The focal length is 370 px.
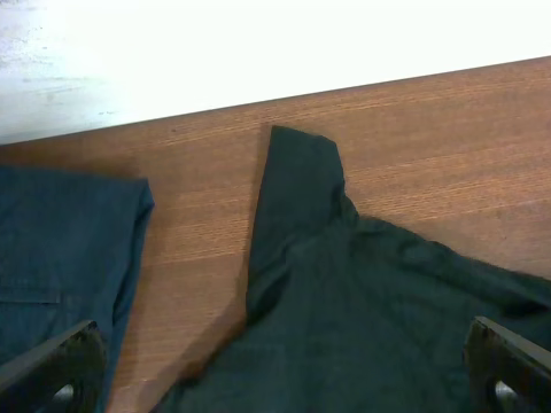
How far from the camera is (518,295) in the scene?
1.062ft

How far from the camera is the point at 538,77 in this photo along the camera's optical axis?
37.3cm

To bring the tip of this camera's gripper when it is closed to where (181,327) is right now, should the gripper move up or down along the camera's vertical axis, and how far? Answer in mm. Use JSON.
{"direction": "down", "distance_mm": 78}

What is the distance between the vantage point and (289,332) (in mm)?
333

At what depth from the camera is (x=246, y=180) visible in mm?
371

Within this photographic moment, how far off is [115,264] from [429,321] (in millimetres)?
279

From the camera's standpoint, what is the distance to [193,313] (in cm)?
34.7

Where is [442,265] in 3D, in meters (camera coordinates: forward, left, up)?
(0.336, -0.153, -0.054)

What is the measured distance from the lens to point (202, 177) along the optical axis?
37.5 centimetres

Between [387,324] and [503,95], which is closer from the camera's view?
[387,324]

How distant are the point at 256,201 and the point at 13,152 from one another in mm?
262

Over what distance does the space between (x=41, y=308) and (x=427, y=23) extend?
396 mm

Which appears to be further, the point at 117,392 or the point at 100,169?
the point at 100,169

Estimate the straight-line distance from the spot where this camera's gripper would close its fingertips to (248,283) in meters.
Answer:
0.256

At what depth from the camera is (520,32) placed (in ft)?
1.081

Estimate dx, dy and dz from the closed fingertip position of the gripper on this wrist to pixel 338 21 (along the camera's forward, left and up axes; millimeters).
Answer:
(188, -46, 176)

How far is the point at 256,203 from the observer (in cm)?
36.5

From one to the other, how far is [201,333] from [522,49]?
1.358ft

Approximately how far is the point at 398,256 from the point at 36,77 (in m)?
0.340

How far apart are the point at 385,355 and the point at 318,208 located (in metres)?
0.145

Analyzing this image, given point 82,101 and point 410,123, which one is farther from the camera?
point 410,123

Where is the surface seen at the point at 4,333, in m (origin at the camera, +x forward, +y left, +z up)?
(0.318, 0.228, -0.107)

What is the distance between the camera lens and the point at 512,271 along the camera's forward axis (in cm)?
33.4

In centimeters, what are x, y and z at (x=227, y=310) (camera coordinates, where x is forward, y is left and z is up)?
(34.5, 4.4, -9.6)

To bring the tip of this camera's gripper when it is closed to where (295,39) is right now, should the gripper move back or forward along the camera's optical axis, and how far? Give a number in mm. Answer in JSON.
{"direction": "forward", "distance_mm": 202}
